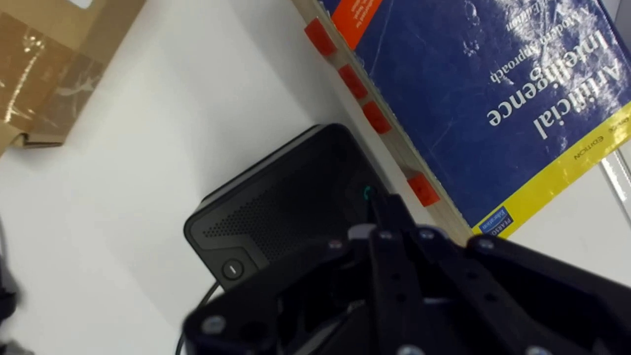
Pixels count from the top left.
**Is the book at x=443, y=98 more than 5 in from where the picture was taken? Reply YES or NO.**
YES

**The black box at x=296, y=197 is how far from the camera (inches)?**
8.8 in

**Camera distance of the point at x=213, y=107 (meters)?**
0.280 m

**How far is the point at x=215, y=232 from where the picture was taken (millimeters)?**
219 mm

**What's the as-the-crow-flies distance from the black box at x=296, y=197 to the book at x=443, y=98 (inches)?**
5.1 in

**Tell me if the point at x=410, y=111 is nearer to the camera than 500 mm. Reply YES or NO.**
YES

